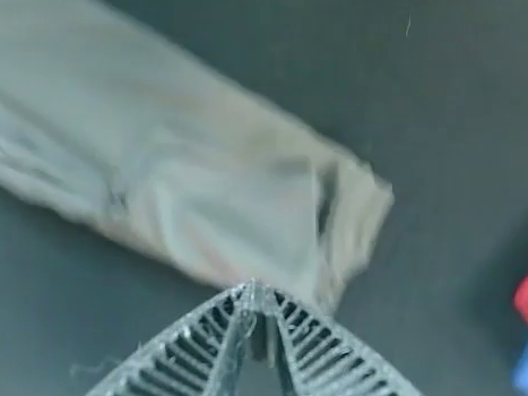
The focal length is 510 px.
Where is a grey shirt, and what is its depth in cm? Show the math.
Pixel: (172, 178)
Edges: (76, 220), (179, 49)
Apparent span = √((179 - 76)² + (220 - 49)²) = 200 px
Physical span ≈ 13.5 cm
Depth = focal length · physical span / apparent span = 510 · 13.5 / 200 = 34.4 cm
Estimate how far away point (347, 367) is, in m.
0.097
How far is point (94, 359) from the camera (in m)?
0.312
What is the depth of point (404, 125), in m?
0.367
